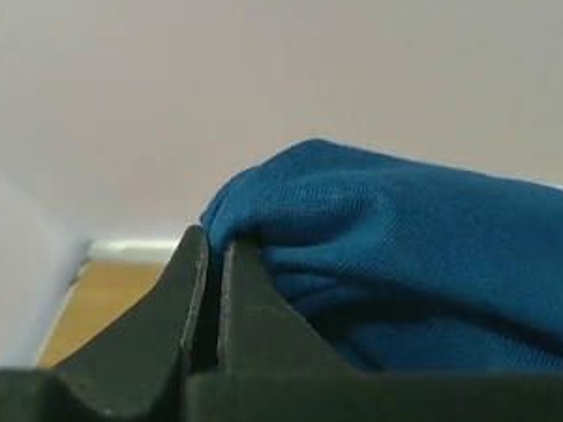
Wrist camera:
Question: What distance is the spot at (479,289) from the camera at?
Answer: 0.134 metres

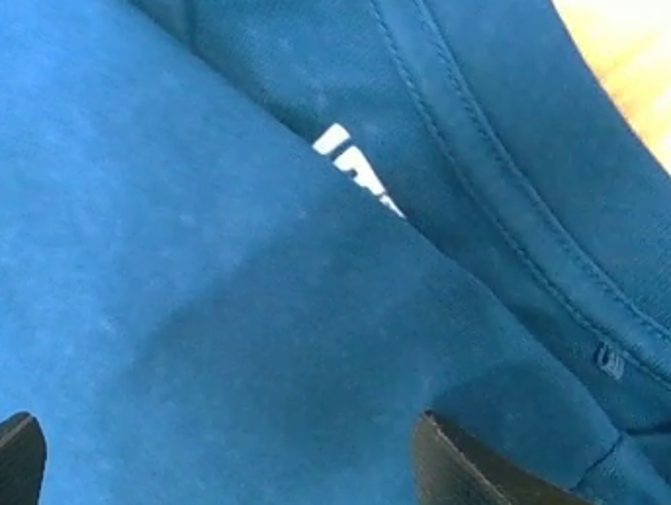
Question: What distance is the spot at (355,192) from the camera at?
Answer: 0.144 metres

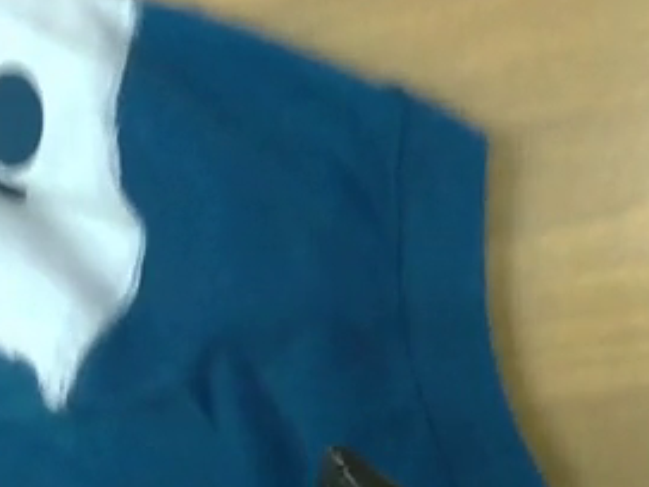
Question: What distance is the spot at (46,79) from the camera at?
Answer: 0.264 metres

